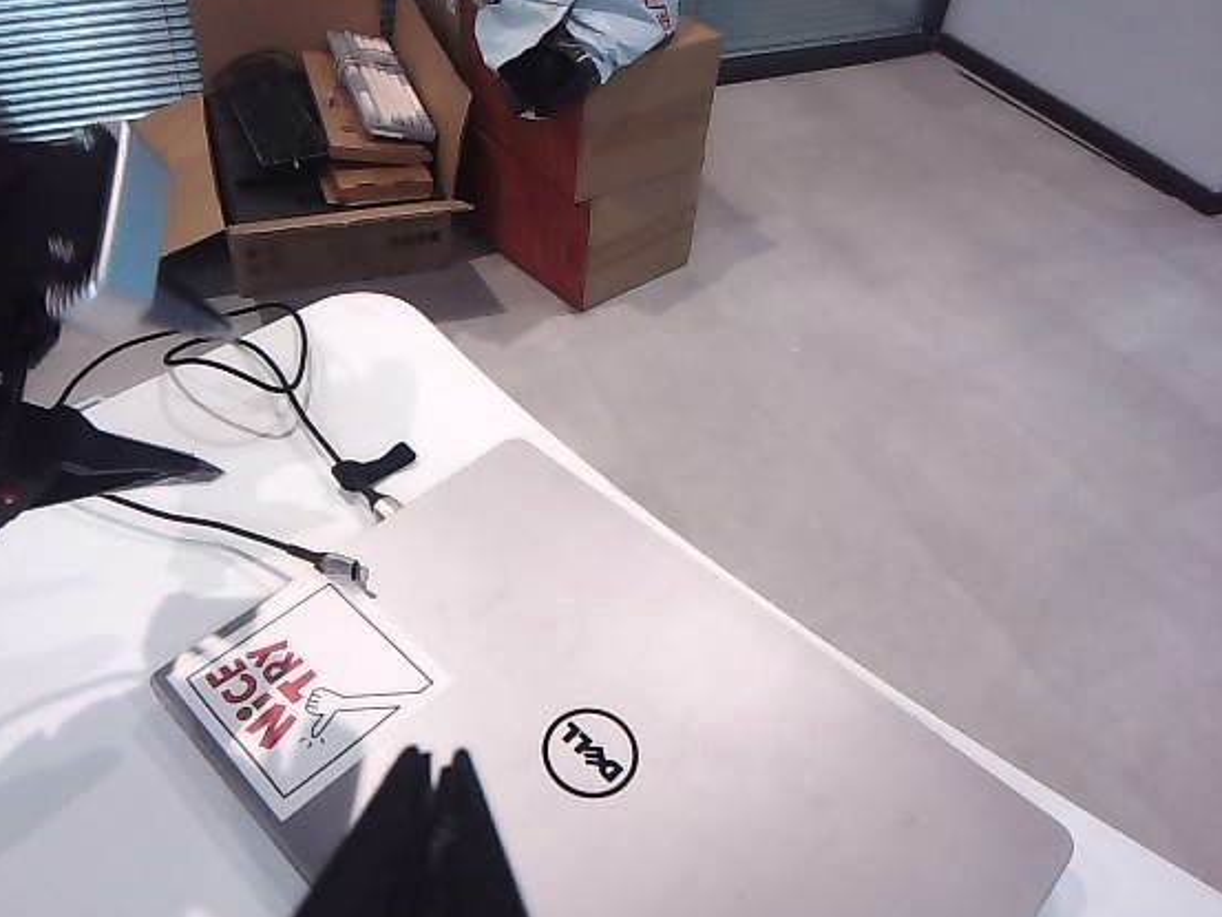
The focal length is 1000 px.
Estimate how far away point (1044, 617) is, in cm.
134.1
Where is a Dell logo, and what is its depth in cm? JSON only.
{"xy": [588, 745], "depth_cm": 42.4}
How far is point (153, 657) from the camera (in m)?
0.466
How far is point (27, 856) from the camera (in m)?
0.399
